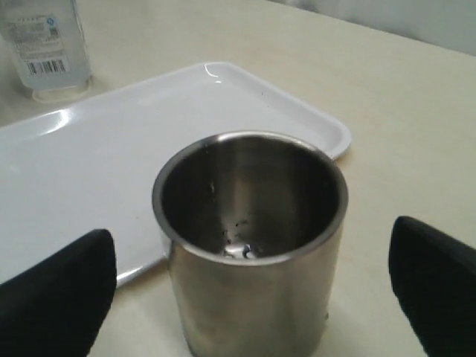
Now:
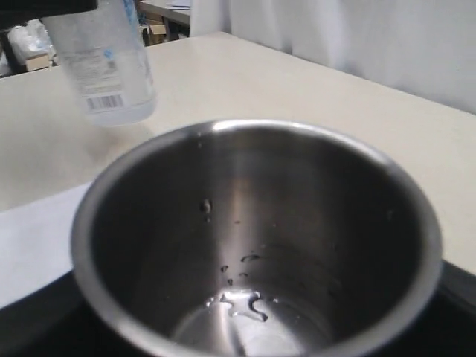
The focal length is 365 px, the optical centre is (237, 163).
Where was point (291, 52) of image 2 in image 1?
out of view
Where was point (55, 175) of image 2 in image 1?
[28, 105]
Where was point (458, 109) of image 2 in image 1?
[403, 37]
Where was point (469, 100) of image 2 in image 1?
[413, 29]
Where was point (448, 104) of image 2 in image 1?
[394, 34]
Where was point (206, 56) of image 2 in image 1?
out of view
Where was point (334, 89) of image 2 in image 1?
[292, 24]
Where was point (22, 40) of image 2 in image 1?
out of view
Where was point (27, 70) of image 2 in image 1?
out of view
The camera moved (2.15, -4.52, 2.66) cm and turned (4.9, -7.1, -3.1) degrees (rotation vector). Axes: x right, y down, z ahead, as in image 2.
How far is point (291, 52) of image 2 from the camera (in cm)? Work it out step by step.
Same point in image 1: out of view, so can't triangulate
Estimated depth: about 63.7 cm
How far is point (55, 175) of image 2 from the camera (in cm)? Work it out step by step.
Same point in image 1: (28, 105)
Lens distortion: small
Corrected for the turn = (28, 105) rotated by (-4.9, 7.1, 3.1) degrees = (88, 130)
Shift in y = 130 - 175 = -45 px
Pixels from centre = 130 - 163 = -33 px
Depth = (focal length * move down - pixels from centre * move ahead) / shift = (365 * (-4.52) - (-33) * 2.66) / (-45) = (-1649.8 - (-87.78)) / (-45) = -1562.02 / (-45) = 34.7 cm
